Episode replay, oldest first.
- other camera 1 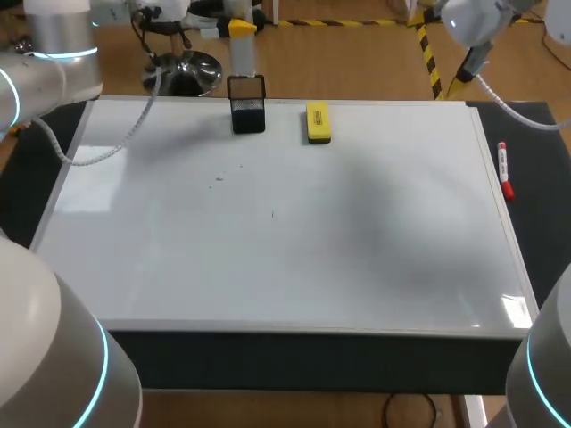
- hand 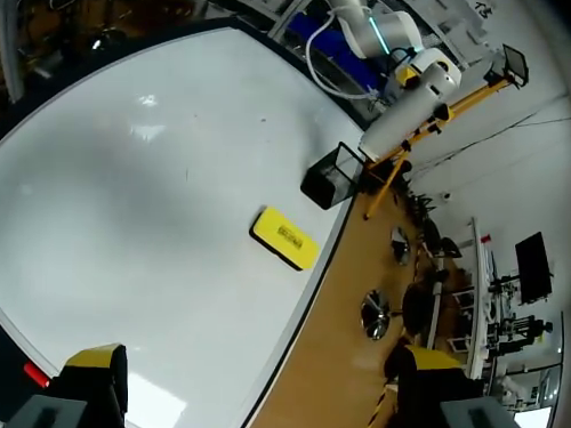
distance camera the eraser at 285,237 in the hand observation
36.3 cm

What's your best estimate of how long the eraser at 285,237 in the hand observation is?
11.4 cm

